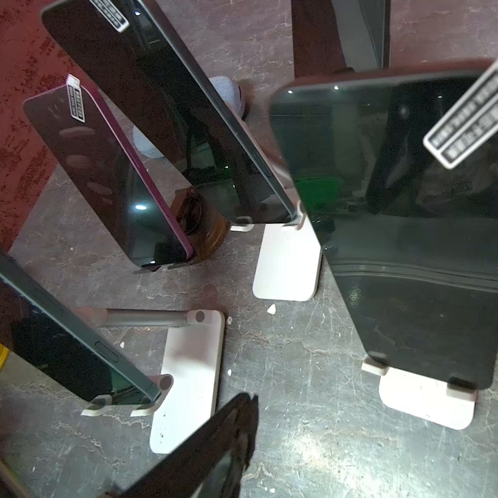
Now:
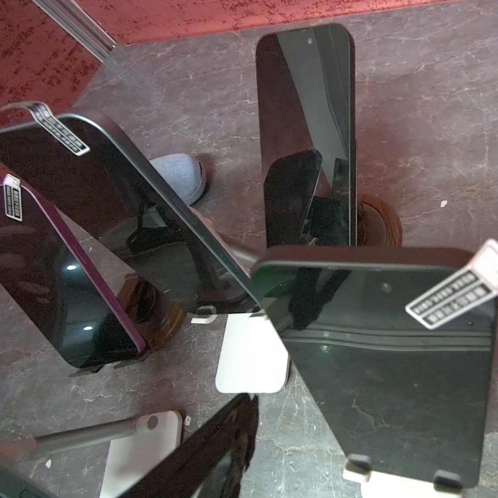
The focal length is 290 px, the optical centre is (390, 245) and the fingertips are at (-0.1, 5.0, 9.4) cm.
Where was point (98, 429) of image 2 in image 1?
[157, 313]
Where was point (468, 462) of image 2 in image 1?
[482, 364]
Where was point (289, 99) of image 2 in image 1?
[322, 11]
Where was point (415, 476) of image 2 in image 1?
[428, 373]
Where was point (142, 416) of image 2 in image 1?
[192, 310]
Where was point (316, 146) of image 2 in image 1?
[349, 62]
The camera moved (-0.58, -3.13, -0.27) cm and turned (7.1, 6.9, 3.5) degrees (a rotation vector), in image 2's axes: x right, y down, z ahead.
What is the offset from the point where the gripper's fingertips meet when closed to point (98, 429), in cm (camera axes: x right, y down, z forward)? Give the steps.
Match in image 1: (157, 313)
Lens distortion: small, but non-square pixels can throw off triangulation
Depth by eye ~ 20.8 cm
Right of the camera ~ -21.1 cm
Down from the camera ~ 12.4 cm
From the fingertips = (right, down, depth) - fingertips = (-21.1, 12.4, 20.8) - (-0.1, 5.0, 9.4) = (-21.0, 7.4, 11.4) cm
Between the fingers? no
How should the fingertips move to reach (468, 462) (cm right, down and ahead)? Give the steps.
Match in image 1: (482, 364)
Lens distortion: small
With the camera's turn undone = (482, 364) rotated by (-7.1, -6.9, -3.5) degrees = (457, 399)
Shift in y = 399 - 462 = -63 px
Pixels from centre = 399 - 245 = 154 px
Depth = (focal length * move down - pixels from centre * move ahead) / shift = (290 * (-3.13) - 154 * (-0.27)) / (-63) = (-907.7 - (-41.58)) / (-63) = -866.12 / (-63) = 13.7 cm
Right of the camera ~ 3.7 cm
Down from the camera ~ 9.6 cm
From the fingertips = (right, down, depth) - fingertips = (3.7, 9.6, 13.7) - (-0.1, 5.0, 9.4) = (3.8, 4.6, 4.3) cm
Between the fingers? no
